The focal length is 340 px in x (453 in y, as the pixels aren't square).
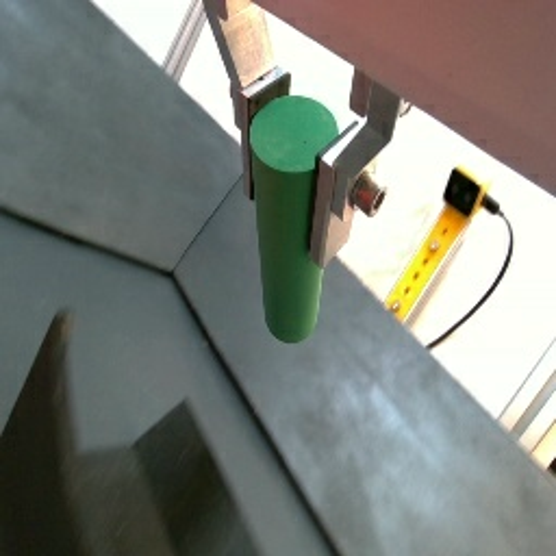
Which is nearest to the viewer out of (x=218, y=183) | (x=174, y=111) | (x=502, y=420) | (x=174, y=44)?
(x=502, y=420)

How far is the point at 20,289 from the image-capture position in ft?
0.835

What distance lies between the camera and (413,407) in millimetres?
355

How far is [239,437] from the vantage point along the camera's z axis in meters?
0.318

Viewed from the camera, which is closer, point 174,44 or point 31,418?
point 31,418

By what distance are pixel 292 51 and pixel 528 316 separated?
57.1cm

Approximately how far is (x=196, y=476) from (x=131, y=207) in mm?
278

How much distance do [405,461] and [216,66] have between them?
0.799 metres

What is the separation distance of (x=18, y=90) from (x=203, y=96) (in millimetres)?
592

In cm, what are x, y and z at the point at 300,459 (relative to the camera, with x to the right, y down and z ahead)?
(2.8, 12.7, 32.2)

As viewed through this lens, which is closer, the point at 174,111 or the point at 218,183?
the point at 174,111

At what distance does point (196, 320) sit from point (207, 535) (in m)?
0.249

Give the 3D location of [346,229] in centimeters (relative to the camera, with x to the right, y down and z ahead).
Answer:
(2.8, -1.4, 12.8)

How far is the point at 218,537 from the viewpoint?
7.46 inches

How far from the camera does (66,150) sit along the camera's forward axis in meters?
0.344

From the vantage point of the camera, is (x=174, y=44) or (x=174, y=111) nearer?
(x=174, y=111)

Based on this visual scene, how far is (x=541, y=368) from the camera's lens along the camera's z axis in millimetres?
385

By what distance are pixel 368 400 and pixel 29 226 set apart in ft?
1.176

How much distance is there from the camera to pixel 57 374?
0.450ft

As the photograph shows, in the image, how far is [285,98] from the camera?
13.1 cm

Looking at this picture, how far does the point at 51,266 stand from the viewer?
0.986 feet

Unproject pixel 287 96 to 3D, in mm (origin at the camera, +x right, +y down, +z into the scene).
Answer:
(6, -53, 131)

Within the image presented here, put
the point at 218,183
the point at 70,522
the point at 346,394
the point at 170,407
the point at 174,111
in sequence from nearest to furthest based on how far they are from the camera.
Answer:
the point at 70,522
the point at 170,407
the point at 346,394
the point at 174,111
the point at 218,183
